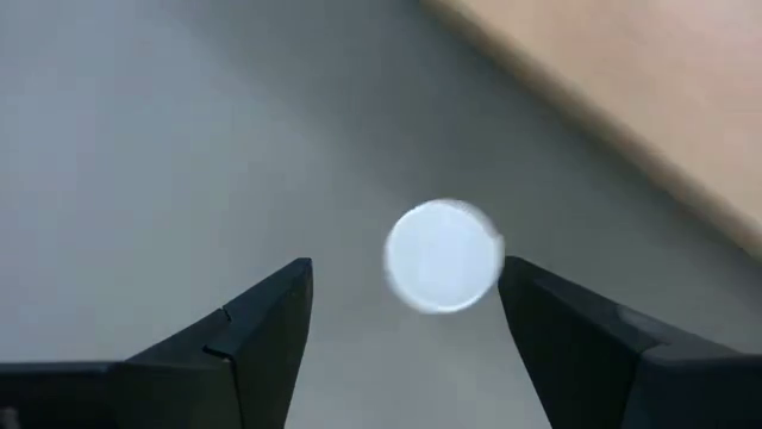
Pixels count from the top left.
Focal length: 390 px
How big is the sideways gap from the hand to the white-capped bottle, and which way (cm)?
Answer: right by 0.5 cm
How far up or down in the gripper frame must the TCP shift to be aligned with the white-capped bottle (cm)?
Answer: up by 1.5 cm
